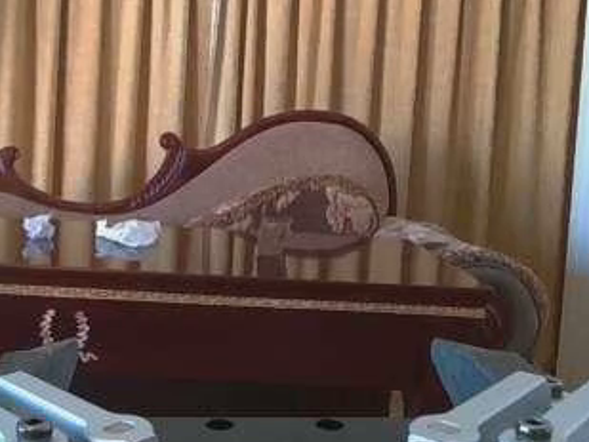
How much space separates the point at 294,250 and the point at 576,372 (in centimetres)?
190.6

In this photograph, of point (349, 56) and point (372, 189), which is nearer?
point (372, 189)

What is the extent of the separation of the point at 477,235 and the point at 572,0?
1085mm

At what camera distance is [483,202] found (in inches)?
129.65

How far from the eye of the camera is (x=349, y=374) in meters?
1.070

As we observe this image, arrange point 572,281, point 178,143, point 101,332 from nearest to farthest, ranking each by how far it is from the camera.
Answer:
point 101,332 < point 178,143 < point 572,281

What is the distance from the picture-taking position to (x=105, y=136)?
3.090m

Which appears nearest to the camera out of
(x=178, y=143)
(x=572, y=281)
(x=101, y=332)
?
(x=101, y=332)

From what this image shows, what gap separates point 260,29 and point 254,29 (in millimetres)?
34

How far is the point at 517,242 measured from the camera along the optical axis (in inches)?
132.76

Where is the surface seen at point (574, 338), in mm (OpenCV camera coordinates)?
(1031, 430, 2896)

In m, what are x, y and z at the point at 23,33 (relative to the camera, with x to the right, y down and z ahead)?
(-1.127, -0.785, 2.987)

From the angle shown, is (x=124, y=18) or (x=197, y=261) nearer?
(x=197, y=261)

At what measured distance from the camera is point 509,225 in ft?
11.082

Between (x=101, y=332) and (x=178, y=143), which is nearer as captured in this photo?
(x=101, y=332)

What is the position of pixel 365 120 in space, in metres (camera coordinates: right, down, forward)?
(0.299, -0.433, 3.231)

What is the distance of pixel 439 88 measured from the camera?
3.248m

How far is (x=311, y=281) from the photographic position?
1.056 metres

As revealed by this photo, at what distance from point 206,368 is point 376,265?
31.4 centimetres

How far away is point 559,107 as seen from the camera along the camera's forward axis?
3.318 metres

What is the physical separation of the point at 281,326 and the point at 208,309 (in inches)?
4.09

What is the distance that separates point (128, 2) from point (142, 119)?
48.6 cm

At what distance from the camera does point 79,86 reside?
3.017m
